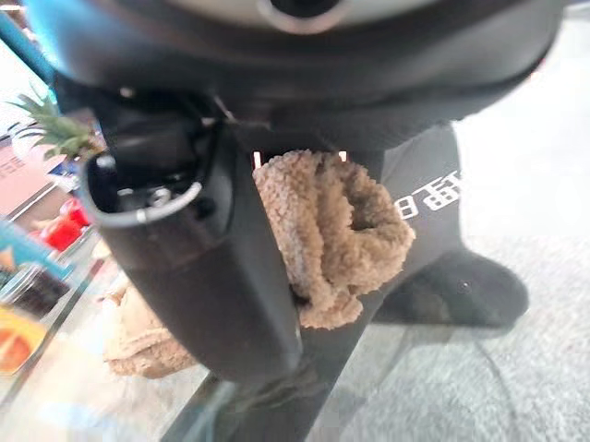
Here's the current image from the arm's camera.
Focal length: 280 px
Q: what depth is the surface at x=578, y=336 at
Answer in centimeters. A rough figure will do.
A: 35 cm.
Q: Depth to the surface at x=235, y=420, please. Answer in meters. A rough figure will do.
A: 0.16 m.
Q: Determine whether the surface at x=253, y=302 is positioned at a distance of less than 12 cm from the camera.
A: Yes.
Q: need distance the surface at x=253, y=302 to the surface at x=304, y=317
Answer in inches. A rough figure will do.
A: 1 in.
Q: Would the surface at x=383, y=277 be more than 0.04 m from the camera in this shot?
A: Yes.
